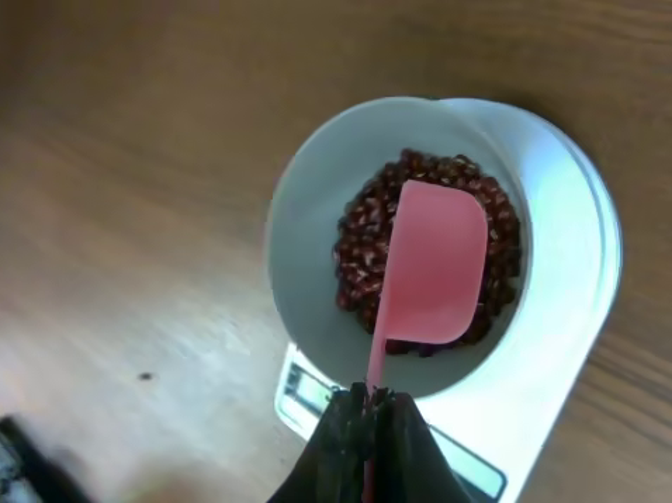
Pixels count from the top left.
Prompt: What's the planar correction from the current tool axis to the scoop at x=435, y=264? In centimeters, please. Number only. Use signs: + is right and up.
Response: (1.3, 2.1)

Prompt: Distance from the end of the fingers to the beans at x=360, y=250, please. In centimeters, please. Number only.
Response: 13.3

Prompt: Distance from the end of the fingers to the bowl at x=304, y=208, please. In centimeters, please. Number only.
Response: 14.0

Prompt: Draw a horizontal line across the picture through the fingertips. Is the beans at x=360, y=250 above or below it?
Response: above

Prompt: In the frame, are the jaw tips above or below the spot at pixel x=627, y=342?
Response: below

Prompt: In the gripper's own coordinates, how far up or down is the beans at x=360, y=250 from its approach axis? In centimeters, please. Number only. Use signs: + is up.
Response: -2.2

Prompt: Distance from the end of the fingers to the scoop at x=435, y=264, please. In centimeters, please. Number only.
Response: 3.8

